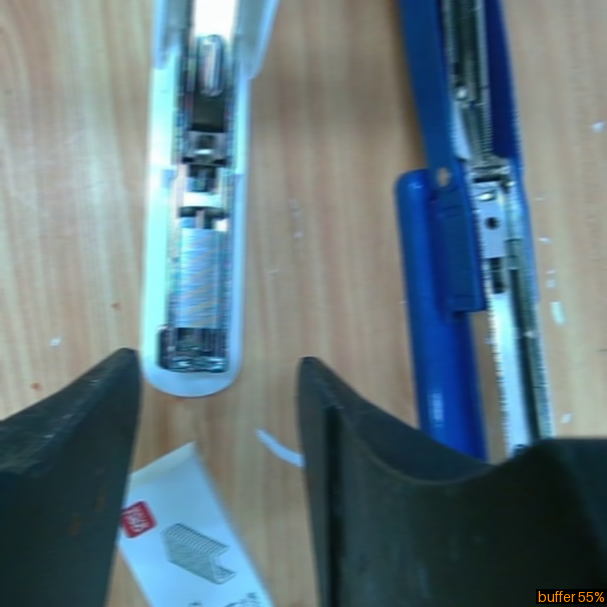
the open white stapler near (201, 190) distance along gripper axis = 3.3 centimeters.
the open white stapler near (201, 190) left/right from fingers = Left by 0.4 centimeters.
